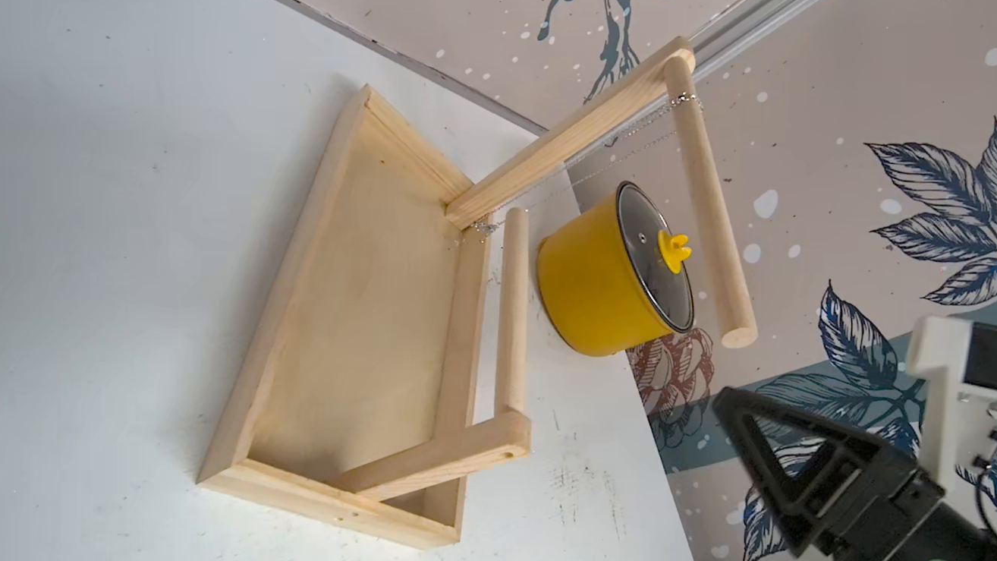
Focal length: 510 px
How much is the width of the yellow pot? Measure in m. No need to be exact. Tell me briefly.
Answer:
Width-wise, the yellow pot comes in at 0.17 m.
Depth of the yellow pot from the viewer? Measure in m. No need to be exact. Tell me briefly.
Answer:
The camera depth at the yellow pot is 0.52 m.
